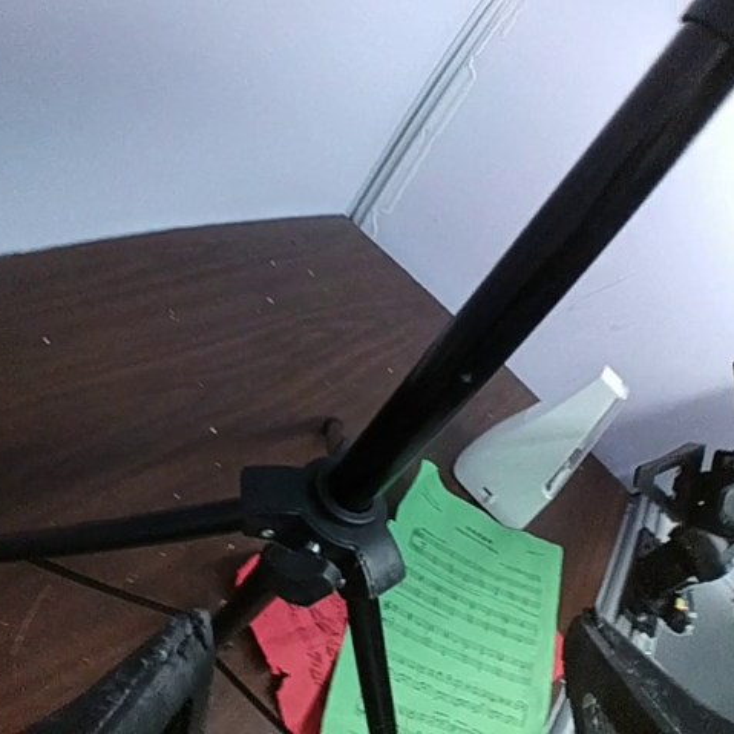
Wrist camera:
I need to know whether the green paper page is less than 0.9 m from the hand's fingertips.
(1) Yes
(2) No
1

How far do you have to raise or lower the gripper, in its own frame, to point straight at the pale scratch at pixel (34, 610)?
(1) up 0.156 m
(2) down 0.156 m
2

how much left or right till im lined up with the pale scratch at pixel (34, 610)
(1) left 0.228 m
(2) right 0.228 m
1

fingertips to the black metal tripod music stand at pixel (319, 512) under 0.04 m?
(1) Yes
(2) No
2

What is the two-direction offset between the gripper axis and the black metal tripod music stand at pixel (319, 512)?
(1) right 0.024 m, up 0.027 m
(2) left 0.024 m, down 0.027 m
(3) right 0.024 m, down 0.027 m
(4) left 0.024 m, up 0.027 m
2

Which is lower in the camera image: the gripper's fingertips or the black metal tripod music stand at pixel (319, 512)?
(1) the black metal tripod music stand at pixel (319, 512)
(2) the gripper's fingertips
2

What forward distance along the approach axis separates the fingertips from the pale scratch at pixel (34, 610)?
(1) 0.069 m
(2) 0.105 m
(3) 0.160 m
2

